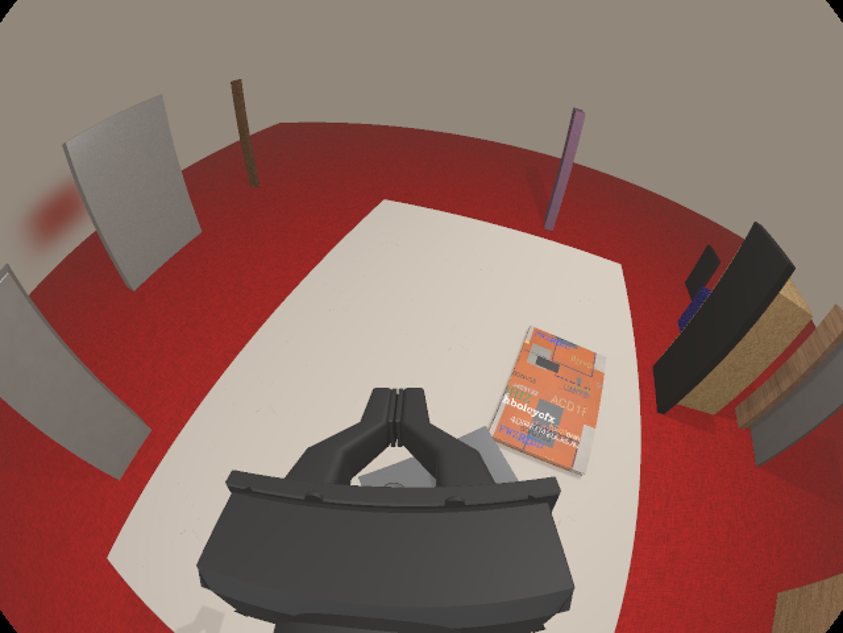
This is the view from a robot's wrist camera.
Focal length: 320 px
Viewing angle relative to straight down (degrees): 43
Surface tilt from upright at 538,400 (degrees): 90
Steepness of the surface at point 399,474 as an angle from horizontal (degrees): 0
